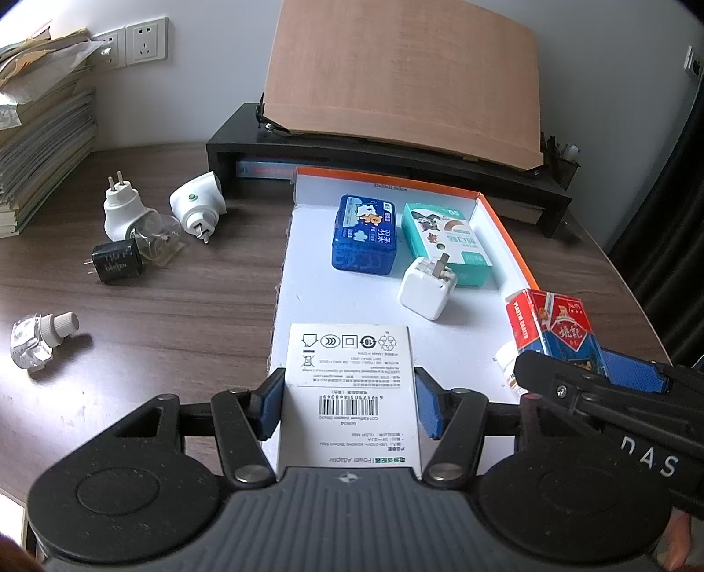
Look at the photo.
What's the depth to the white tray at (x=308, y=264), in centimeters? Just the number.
31.1
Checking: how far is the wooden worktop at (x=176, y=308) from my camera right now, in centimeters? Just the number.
25.5
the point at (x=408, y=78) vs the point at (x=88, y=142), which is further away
point at (x=88, y=142)
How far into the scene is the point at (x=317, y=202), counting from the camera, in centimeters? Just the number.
37.4
